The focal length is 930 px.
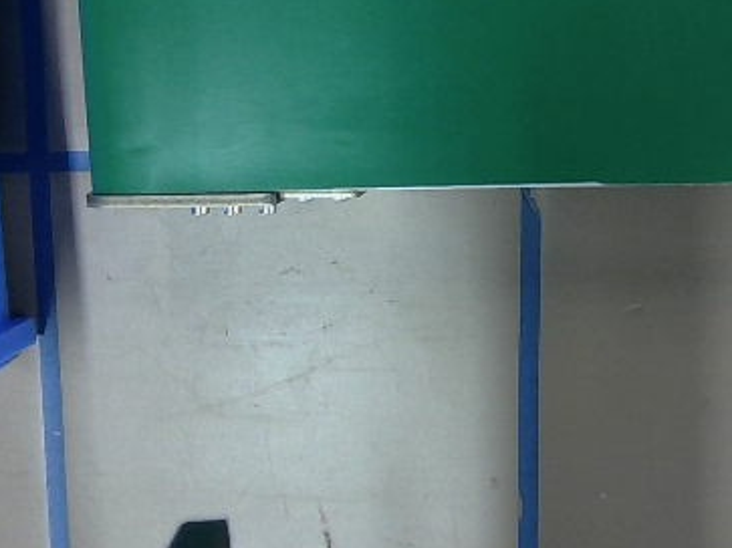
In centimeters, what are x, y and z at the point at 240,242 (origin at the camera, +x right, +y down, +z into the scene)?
(-6.0, -1.6, 46.3)

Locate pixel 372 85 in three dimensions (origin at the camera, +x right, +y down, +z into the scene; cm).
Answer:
(0.2, -7.6, 37.3)

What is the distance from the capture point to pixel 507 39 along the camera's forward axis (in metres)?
0.364

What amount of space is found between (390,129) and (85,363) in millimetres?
210

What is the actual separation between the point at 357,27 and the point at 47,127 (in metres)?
0.178

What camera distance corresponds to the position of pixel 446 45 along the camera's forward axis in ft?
1.205

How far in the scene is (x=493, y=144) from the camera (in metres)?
0.371

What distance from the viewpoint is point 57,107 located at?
459 mm

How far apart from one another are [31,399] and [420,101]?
0.258 meters

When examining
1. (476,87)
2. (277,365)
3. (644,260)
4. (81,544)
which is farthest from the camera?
(81,544)

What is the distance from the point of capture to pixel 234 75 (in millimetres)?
379

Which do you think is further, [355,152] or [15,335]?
[15,335]

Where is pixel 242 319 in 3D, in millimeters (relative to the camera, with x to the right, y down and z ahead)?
(-60, 22, 470)

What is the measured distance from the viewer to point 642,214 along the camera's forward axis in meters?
0.438

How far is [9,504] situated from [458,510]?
0.228 m

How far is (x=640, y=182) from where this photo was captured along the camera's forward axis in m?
0.367

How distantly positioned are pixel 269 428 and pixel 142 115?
0.175 m

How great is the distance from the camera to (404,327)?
1.516ft

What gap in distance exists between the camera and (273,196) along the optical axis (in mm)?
385

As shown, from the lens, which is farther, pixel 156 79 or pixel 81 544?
pixel 81 544

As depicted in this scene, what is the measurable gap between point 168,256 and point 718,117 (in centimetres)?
26.6

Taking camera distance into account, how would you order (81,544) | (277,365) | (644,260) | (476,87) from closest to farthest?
(476,87)
(644,260)
(277,365)
(81,544)

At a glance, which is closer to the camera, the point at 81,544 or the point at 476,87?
the point at 476,87
